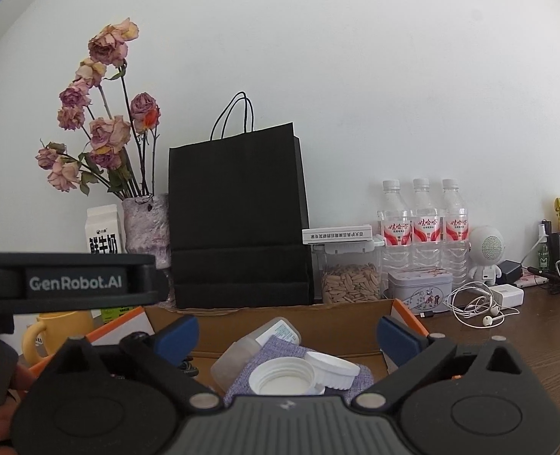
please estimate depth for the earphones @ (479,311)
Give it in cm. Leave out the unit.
35.7
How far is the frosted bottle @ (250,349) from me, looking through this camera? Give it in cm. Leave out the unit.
23.4
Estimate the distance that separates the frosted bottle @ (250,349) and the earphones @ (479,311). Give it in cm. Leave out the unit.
36.7
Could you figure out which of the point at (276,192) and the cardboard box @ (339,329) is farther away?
point at (276,192)
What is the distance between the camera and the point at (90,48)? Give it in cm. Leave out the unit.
30.4
